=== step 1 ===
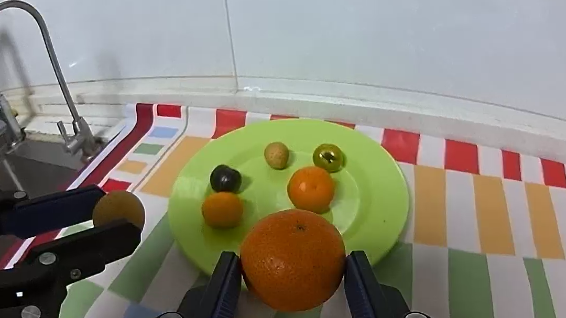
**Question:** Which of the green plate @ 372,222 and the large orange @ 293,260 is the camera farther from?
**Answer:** the green plate

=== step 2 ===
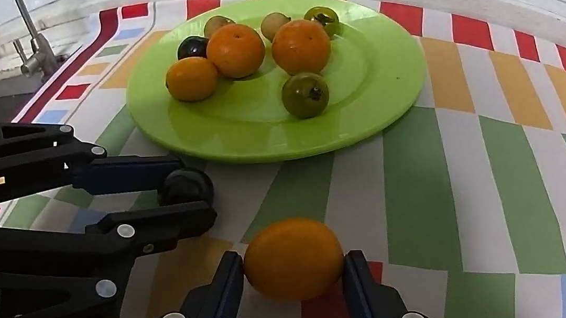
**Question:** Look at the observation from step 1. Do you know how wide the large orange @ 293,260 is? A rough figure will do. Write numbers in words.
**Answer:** thirty-eight millimetres

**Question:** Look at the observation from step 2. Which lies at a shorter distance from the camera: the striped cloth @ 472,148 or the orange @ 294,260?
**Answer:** the orange

